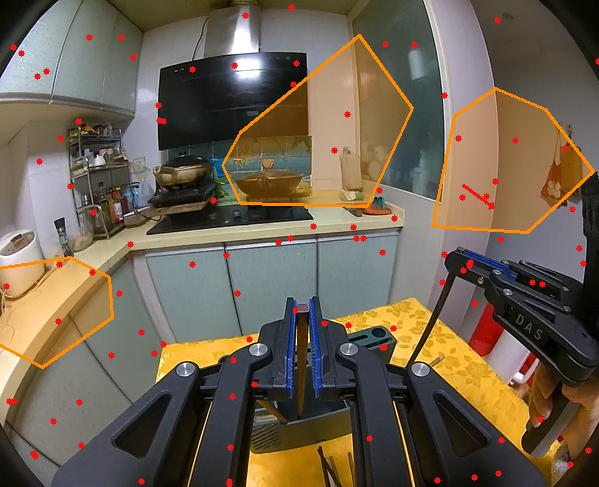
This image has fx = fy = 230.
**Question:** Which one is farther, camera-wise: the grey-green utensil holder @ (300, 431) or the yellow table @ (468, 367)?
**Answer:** yellow table

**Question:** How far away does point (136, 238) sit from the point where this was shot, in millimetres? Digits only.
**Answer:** 804

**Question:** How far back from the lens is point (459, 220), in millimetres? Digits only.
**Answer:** 667

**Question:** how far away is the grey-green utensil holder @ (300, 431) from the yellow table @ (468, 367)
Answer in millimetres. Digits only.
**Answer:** 365

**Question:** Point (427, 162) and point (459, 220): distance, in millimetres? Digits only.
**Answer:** 244

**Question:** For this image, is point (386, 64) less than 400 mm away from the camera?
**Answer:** No

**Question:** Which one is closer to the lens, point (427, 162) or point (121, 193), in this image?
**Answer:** point (427, 162)

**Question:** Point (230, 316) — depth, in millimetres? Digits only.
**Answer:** 977

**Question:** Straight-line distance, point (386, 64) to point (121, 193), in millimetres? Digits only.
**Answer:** 1568

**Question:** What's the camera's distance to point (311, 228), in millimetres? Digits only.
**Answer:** 880

